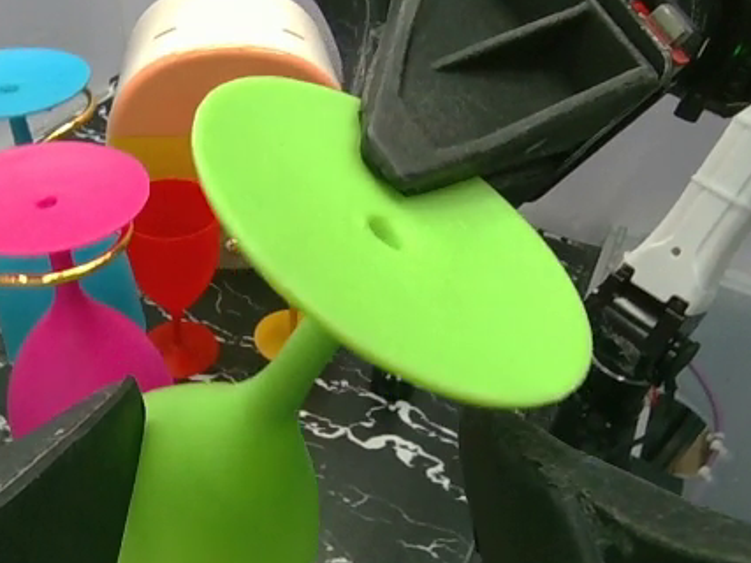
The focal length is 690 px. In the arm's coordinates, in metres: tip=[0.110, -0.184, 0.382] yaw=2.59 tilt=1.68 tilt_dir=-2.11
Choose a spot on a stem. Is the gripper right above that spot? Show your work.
Stem: at (285, 382)
Going straight down, the gripper lands at: (297, 399)
Offset right in the picture ≈ -0.004 m
Offset up in the picture ≈ -0.008 m (measured in the arm's xy plane; from this camera angle, the point appears above the landing spot)
Picture right, in the arm's axes = (cos(yaw), sin(yaw)) = (cos(2.59), sin(2.59)) = (-0.852, 0.524)
Picture up, in the arm's axes = (-sin(yaw), cos(yaw)) = (-0.524, -0.852)
Move = offset right × picture right + offset up × picture up = -0.004 × (-0.852, 0.524) + (-0.008) × (-0.524, -0.852) = (0.008, 0.005) m
Goal = tip + move = (0.110, -0.184) + (0.008, 0.005) = (0.118, -0.179) m
Distance to move = √(0.008² + 0.005²) = 0.009 m
Lined up (within 0.02 m)? 0.009 < 0.02, so yes
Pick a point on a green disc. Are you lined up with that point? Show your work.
Green disc: at (437, 282)
Going straight down, the gripper lands at: (297, 399)
Offset right in the picture ≈ 0.019 m
Offset up in the picture ≈ -0.013 m (measured in the arm's xy plane; from this camera angle, the point appears above the landing spot)
Picture right, in the arm's axes = (cos(yaw), sin(yaw)) = (cos(2.59), sin(2.59)) = (-0.852, 0.524)
Picture up, in the arm's axes = (-sin(yaw), cos(yaw)) = (-0.524, -0.852)
Move = offset right × picture right + offset up × picture up = 0.019 × (-0.852, 0.524) + (-0.013) × (-0.524, -0.852) = (-0.009, 0.021) m
Goal = tip + move = (0.110, -0.184) + (-0.009, 0.021) = (0.101, -0.163) m
Distance to move = √((-0.009)² + 0.021²) = 0.023 m
Lined up (within 0.02 m)? 0.023 ≥ 0.02, so no
